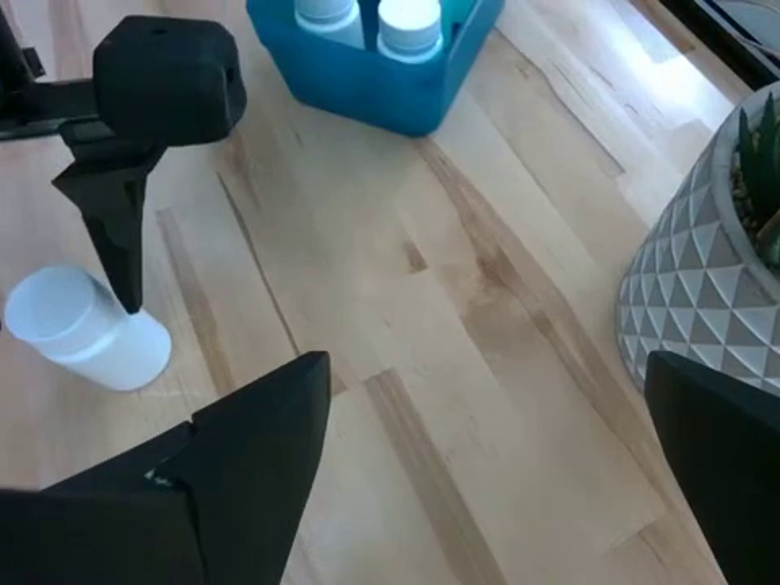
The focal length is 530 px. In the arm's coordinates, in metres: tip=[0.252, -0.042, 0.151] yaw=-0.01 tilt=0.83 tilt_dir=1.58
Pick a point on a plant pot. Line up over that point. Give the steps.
Plant pot: pixel (709, 307)
Spot straight below the gripper: (482, 480)
Gap right in the image ≈ 0.084 m
Gap up in the image ≈ 0.049 m
Image right, in the arm's axes = (cos(yaw), sin(yaw)) = (cos(-0.01), sin(-0.01)) = (1.000, -0.010)
Image up, in the arm's axes = (-sin(yaw), cos(yaw)) = (0.010, 1.000)
Move = gap right × image right + gap up × image up = 0.084 × (1.000, -0.010) + 0.049 × (0.010, 1.000) = (0.084, 0.048) m
New position = tip + move = (0.252, -0.042) + (0.084, 0.048) = (0.336, 0.006) m
Distance to move = √(0.084² + 0.048²) = 0.097 m
Lined up to begin with (within 0.02 m)? 0.097 ≥ 0.02, so no
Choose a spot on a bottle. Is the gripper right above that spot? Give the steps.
Bottle: pixel (413, 51)
Spot straight below the gripper: (482, 480)
Gap right in the image ≈ -0.034 m
Gap up in the image ≈ 0.225 m
Image right, in the arm's axes = (cos(yaw), sin(yaw)) = (cos(-0.01), sin(-0.01)) = (1.000, -0.010)
Image up, in the arm's axes = (-sin(yaw), cos(yaw)) = (0.010, 1.000)
Move = gap right × image right + gap up × image up = -0.034 × (1.000, -0.010) + 0.225 × (0.010, 1.000) = (-0.032, 0.225) m
New position = tip + move = (0.252, -0.042) + (-0.032, 0.225) = (0.220, 0.183) m
Distance to move = √((-0.032)² + 0.225²) = 0.227 m
Lined up (within 0.02 m)? 0.227 ≥ 0.02, so no
